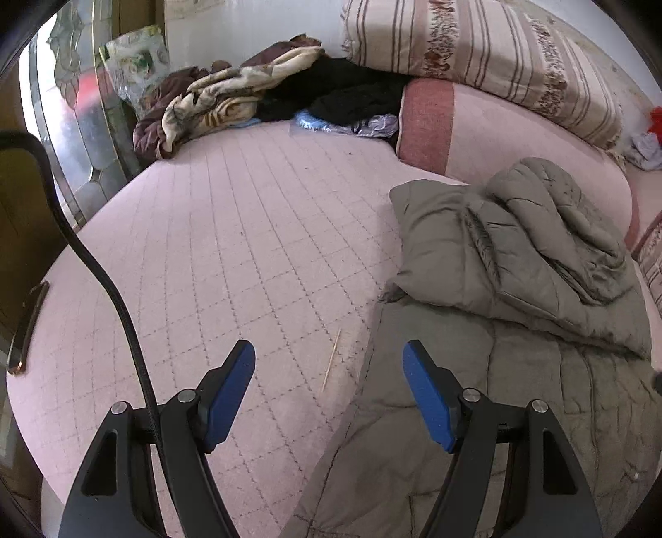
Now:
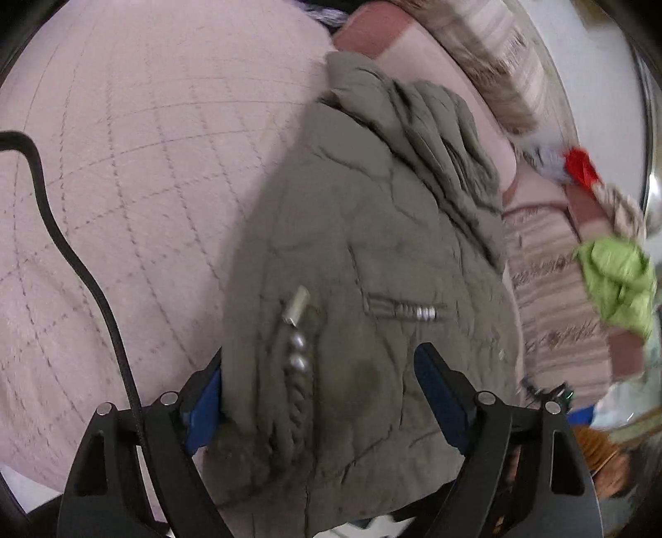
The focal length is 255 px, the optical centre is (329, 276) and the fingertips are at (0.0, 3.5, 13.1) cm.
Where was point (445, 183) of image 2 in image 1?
[565, 325]
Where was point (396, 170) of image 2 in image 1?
[497, 351]
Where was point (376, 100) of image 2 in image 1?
[448, 270]
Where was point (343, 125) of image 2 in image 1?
[416, 325]
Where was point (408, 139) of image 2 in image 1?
[503, 301]
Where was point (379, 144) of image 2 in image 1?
[466, 328]
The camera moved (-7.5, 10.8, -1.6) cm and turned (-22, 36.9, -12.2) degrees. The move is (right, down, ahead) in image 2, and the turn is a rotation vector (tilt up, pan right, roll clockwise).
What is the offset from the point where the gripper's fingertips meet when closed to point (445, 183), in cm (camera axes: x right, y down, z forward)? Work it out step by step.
Match in image 1: (565, 325)
Lens distortion: too large to triangulate
Estimated depth ≈ 28.7 cm
Right of the camera ≈ 14.9 cm
Down from the camera ≈ -11.9 cm
From the fingertips = (right, down, depth) - fingertips = (14.9, -11.9, 28.7) - (0.0, 3.5, 13.1) = (14.9, -15.4, 15.6) cm
Would the fingertips close on that exact spot? no
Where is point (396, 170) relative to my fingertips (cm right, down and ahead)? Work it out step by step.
Match in image 1: (497, 351)
Lens distortion: too large to triangulate
Estimated depth ≈ 24.9 cm
Right of the camera ≈ 7.2 cm
Down from the camera ≈ -11.3 cm
From the fingertips = (right, down, depth) - fingertips = (7.2, -11.3, 24.9) - (0.0, 3.5, 13.1) = (7.2, -14.8, 11.8) cm
Would the fingertips close on that exact spot? no
